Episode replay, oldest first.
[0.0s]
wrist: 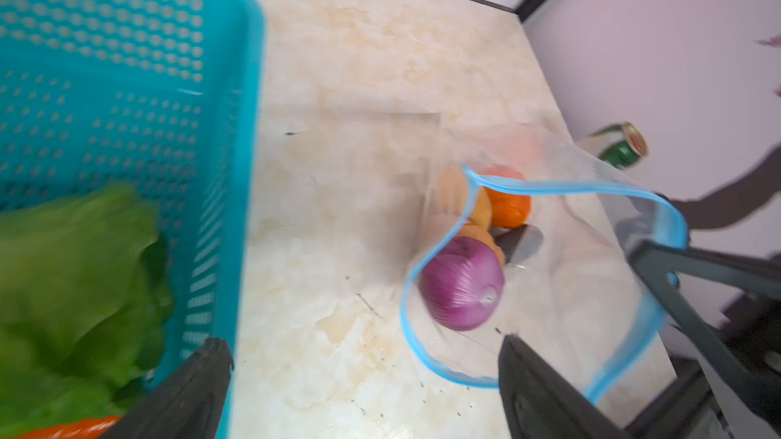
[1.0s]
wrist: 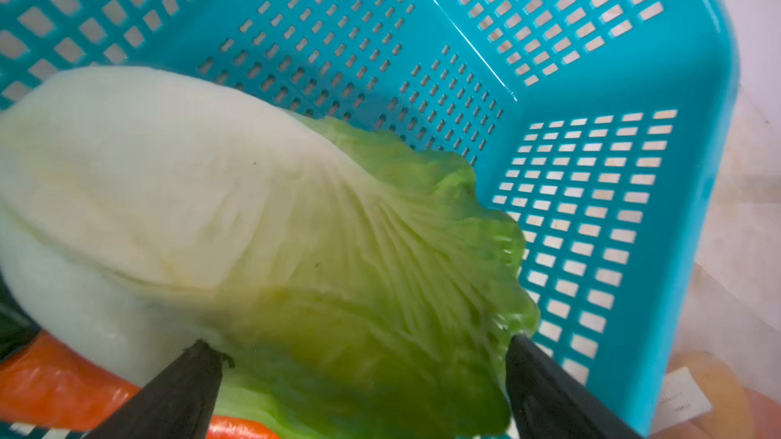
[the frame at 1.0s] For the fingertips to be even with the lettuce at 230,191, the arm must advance 0.022 metres.
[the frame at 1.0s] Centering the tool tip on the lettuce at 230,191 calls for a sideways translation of 0.040 metres to the left.
